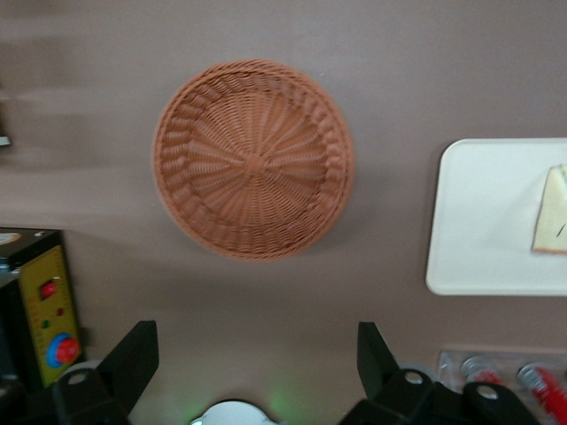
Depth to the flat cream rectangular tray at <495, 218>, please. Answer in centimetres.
55.7
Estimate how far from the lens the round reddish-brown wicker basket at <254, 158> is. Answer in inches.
21.1
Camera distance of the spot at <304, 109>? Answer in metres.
0.499
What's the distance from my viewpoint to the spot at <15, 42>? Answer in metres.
0.510
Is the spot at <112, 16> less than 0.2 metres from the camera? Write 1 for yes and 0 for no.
0
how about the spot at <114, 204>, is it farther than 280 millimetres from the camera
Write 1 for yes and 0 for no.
1
